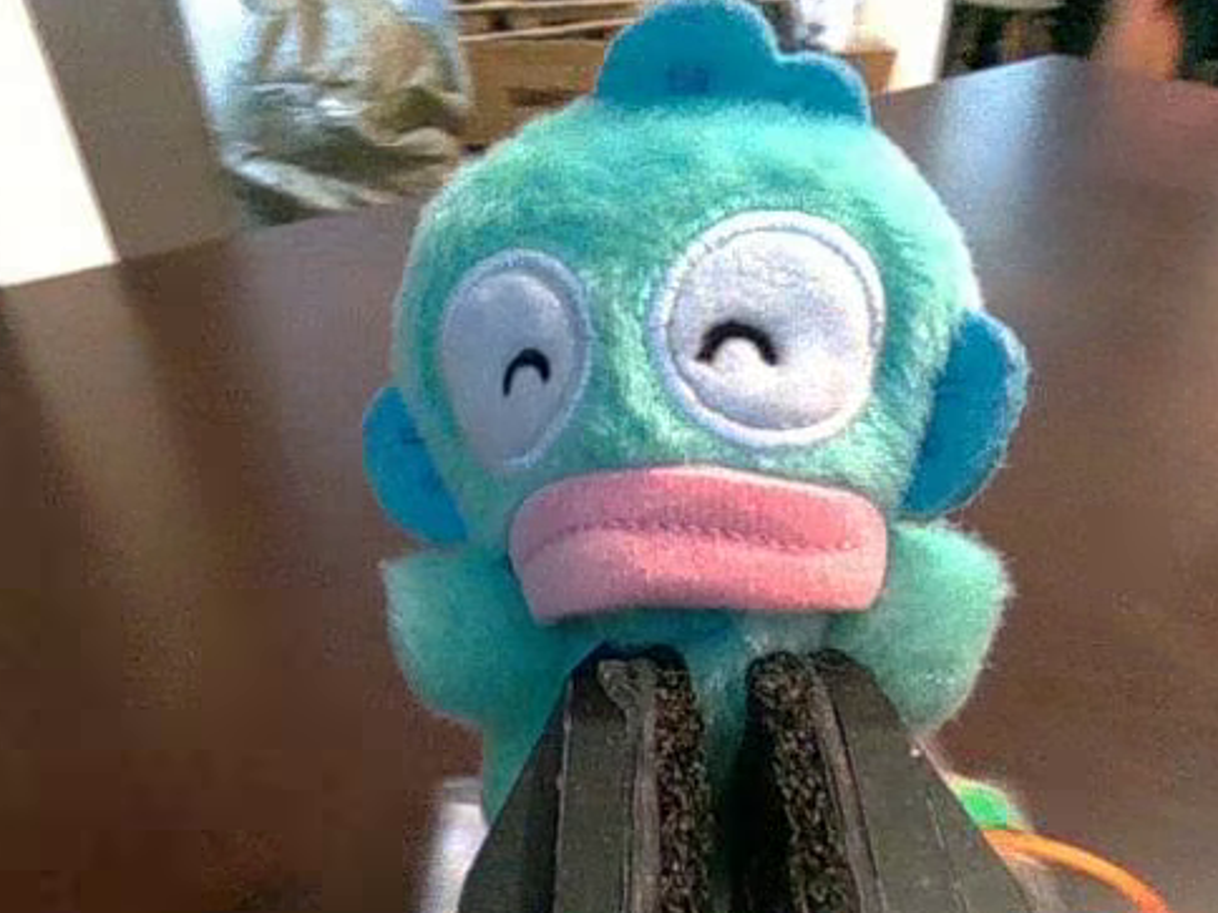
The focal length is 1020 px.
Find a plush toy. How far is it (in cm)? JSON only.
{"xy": [700, 365], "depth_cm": 9.8}
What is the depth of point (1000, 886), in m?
0.071
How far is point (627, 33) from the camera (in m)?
0.110
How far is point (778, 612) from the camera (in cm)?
9.9
